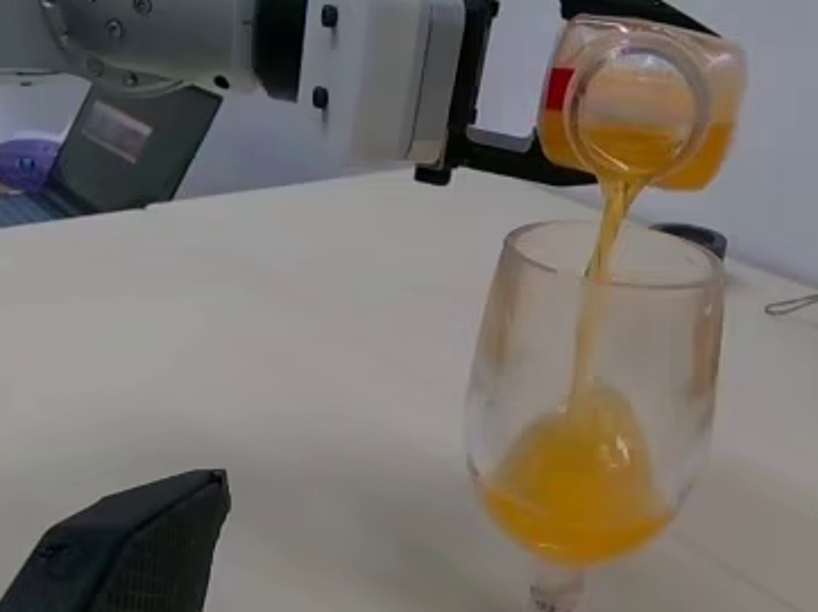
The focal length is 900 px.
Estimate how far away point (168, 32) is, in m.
0.27
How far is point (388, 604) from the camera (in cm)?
35.7
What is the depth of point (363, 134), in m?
0.25
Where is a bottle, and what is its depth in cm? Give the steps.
Pixel: (642, 96)
Endpoints: (547, 84), (738, 122)
Size in pixels = sqrt((738 - 547)**2 + (122 - 84)**2) = 195 px
True size ~ 5.1 cm
Distance = focal length * true size / size in pixels = 900 * 5.1 / 195 = 23.5 cm
